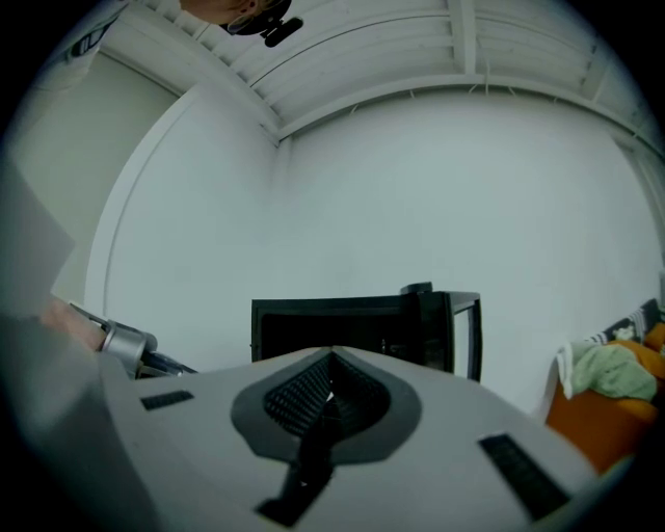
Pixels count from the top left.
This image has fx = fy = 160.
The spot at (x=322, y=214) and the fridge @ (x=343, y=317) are 0.85 m apart.
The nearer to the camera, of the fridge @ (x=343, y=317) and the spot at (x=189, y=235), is the fridge @ (x=343, y=317).
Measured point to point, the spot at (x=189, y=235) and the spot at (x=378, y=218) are 1.07 m apart.
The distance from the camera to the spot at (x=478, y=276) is 0.62 m.
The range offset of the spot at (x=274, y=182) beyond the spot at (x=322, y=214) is 0.23 m.
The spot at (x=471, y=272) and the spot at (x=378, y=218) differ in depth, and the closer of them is the spot at (x=471, y=272).
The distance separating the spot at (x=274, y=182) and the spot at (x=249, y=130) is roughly 0.56 m.
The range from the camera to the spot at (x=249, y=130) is 1.03 m.
